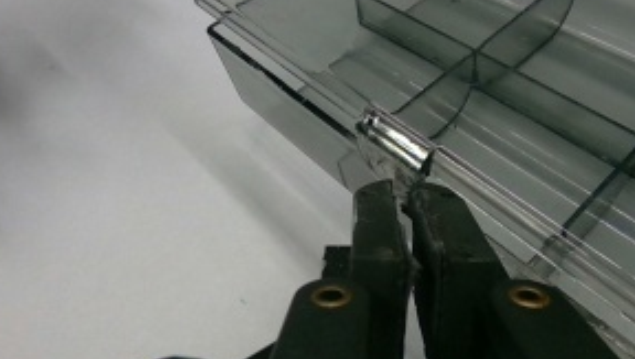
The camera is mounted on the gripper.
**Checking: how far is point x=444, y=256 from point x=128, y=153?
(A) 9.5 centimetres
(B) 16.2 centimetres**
(B)

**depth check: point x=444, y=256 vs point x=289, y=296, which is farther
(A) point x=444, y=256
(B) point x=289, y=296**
(B)

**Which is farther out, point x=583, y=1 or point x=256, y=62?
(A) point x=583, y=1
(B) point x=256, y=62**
(A)

